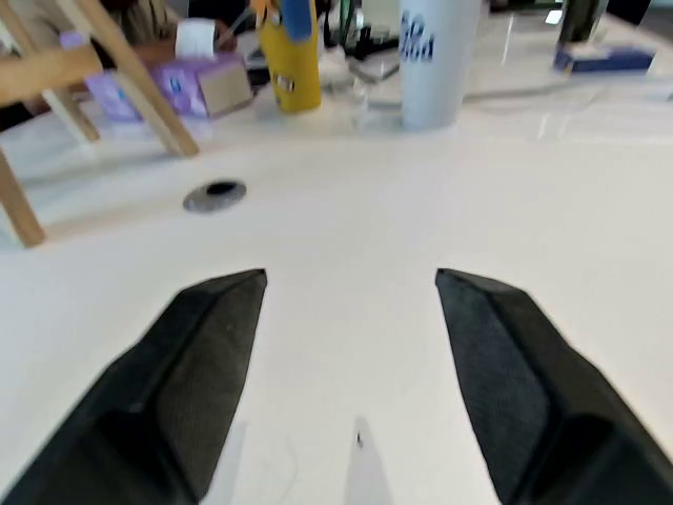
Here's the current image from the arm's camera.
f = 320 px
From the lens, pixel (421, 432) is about 0.138 m away.
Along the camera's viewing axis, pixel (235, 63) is 0.502 m out.
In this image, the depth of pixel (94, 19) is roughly 0.276 m.
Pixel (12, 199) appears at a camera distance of 0.263 m.
